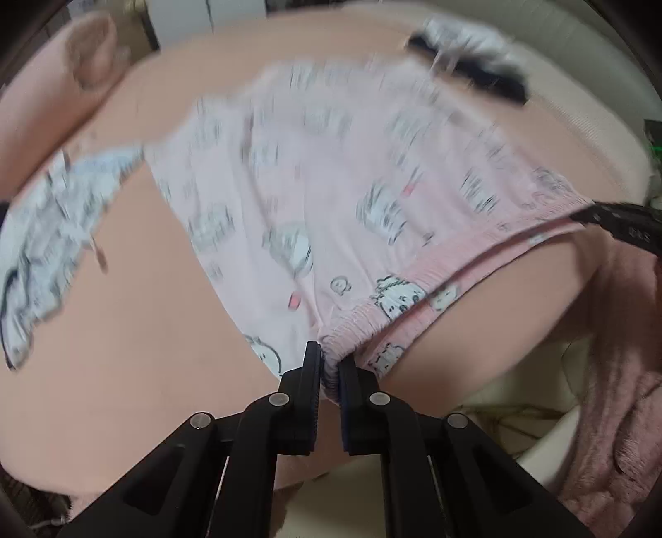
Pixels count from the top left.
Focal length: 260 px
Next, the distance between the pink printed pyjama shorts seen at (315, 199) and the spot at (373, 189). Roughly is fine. Just about 37 mm.
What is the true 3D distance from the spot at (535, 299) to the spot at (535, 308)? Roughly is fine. Roughly 7 mm.
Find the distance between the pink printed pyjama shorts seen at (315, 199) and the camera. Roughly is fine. The camera is 149 mm from the pink printed pyjama shorts seen at (315, 199).
